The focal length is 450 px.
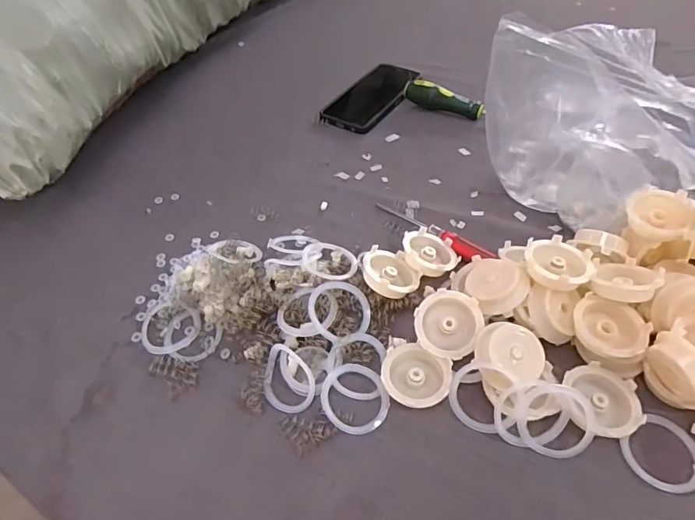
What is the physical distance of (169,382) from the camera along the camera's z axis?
369mm

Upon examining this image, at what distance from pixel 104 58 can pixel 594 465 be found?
0.65 m

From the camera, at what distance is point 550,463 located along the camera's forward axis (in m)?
0.32

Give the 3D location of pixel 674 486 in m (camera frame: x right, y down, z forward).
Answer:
(0.223, 0.155, 0.307)

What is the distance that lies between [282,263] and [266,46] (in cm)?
51.8

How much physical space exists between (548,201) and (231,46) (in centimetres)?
60.7

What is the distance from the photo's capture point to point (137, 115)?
625 millimetres

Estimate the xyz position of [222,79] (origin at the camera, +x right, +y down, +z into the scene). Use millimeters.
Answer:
(-196, -284, 704)

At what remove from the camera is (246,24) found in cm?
85.2

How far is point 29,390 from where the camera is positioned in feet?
1.26

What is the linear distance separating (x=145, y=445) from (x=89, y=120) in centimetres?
39.7

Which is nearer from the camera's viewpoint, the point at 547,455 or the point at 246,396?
the point at 547,455

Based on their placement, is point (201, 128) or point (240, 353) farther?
point (201, 128)

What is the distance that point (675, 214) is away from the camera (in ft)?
1.28

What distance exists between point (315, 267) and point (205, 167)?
0.754 feet

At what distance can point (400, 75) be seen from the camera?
670 mm

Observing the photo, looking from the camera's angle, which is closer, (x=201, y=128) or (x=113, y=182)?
(x=113, y=182)

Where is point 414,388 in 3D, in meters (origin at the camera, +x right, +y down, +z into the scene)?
(0.054, 0.102, 0.358)

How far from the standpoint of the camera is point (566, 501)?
300 millimetres

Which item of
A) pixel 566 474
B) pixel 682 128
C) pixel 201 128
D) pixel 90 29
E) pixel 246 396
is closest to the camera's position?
pixel 566 474

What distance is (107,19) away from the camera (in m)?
0.54

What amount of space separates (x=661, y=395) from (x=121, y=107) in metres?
0.70

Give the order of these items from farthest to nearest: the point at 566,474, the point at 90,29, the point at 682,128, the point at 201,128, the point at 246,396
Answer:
the point at 201,128, the point at 90,29, the point at 682,128, the point at 246,396, the point at 566,474
